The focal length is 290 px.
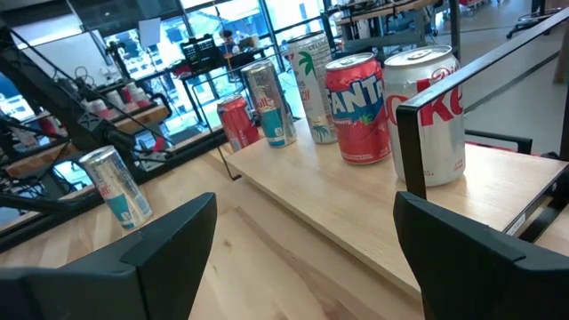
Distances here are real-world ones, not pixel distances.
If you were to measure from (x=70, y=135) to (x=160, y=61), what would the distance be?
8.994ft

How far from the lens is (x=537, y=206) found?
0.239 m

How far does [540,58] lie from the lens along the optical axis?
2.789 meters

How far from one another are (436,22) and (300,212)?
3.540 metres

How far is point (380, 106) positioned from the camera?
1.088ft

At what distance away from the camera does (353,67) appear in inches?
12.41

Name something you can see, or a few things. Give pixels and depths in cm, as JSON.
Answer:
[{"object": "shelf", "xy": [356, 204], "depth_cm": 30.1}]

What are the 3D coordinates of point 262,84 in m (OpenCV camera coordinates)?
(-0.033, -0.111, 0.442)

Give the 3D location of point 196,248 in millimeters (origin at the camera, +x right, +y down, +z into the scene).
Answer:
(-26, 27, 87)

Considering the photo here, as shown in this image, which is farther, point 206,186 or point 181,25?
point 181,25

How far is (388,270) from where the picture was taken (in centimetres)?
22.1

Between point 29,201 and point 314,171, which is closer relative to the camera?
point 314,171

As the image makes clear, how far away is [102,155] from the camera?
1.465 feet

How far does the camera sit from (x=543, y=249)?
69 mm

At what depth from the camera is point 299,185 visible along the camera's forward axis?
36.9 centimetres

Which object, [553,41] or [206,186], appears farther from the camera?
[553,41]

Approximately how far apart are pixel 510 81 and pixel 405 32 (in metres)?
1.014

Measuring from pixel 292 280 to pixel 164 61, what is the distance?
3.190 metres
